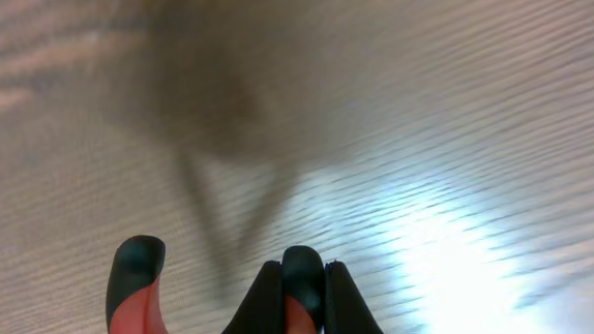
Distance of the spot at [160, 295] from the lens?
0.175 meters

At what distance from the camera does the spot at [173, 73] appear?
0.145 meters

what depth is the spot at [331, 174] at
0.155 meters

